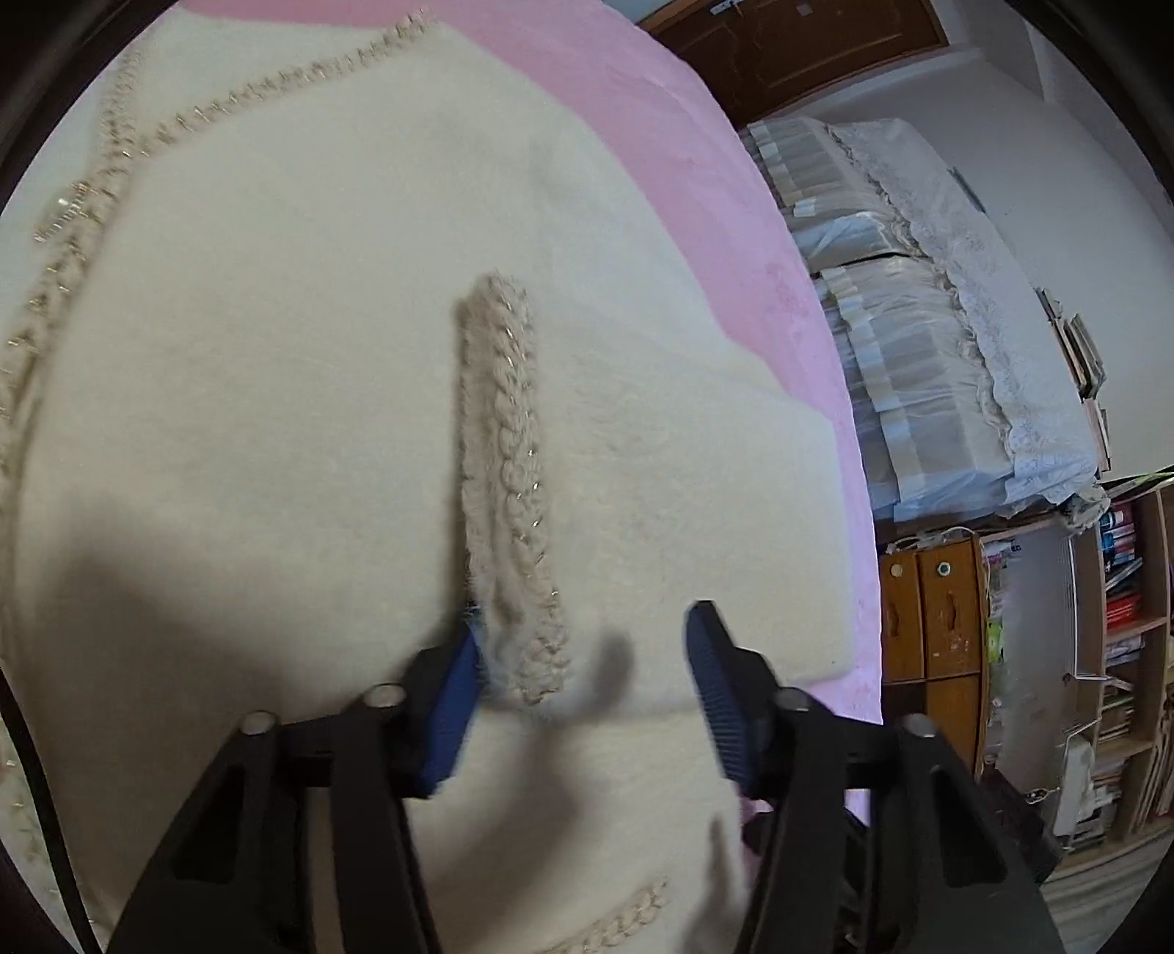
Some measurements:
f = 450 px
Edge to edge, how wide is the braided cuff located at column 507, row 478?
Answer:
2.4 centimeters or so.
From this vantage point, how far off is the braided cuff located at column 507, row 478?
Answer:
12.4 centimeters.
